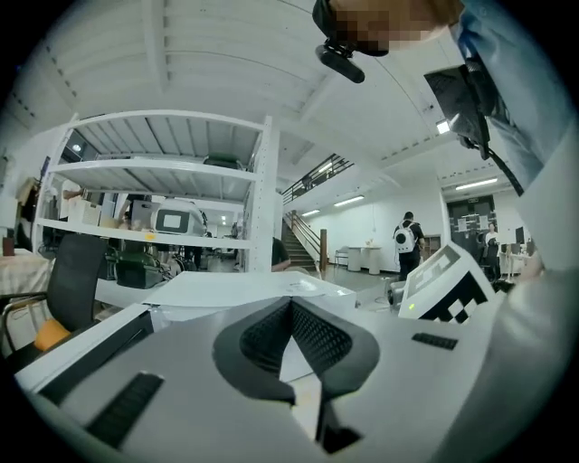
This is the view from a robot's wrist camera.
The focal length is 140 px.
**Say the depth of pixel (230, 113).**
1.290 m

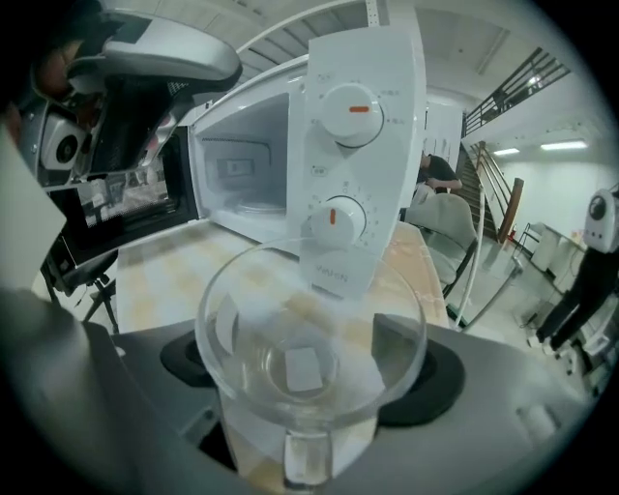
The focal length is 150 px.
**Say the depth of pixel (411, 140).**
0.078 m

